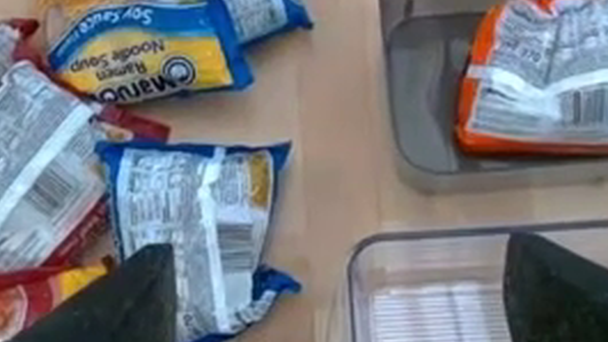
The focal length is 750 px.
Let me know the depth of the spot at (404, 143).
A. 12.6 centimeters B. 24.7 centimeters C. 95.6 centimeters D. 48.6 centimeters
D. 48.6 centimeters

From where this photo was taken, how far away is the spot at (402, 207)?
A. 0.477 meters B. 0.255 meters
A. 0.477 meters

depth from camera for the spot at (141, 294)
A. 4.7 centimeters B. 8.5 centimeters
B. 8.5 centimeters

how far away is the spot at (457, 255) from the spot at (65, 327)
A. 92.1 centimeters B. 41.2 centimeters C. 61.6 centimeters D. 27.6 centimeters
B. 41.2 centimeters

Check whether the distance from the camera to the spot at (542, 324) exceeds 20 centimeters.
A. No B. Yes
A. No

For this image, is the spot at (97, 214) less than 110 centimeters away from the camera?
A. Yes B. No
A. Yes

